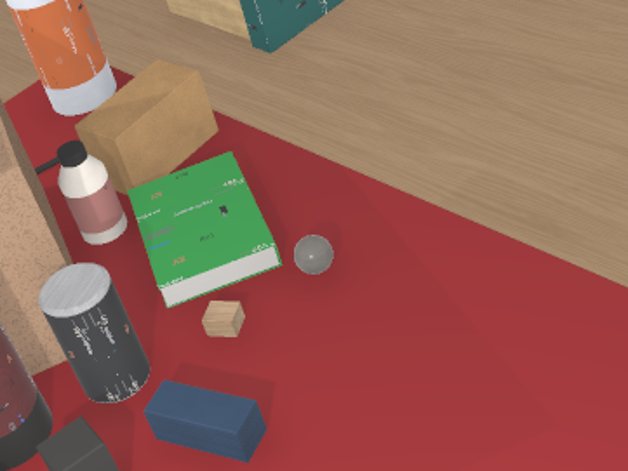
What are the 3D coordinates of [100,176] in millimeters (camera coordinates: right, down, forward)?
(-222, -62, 1137)

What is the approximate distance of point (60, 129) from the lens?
137.5 cm

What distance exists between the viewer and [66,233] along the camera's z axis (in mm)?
1206

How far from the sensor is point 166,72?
125.0cm

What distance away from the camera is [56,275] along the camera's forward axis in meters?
0.955

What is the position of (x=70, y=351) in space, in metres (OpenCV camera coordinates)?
(-0.213, 0.102, 0.951)

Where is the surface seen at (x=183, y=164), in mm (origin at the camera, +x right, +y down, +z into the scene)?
(-149, -81, 1256)

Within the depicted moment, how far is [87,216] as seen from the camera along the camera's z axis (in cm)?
115.3

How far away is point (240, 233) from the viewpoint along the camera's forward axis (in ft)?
3.593

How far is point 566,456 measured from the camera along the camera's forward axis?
0.857 meters

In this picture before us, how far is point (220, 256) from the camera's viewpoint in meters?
1.076

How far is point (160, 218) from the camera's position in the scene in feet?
3.750
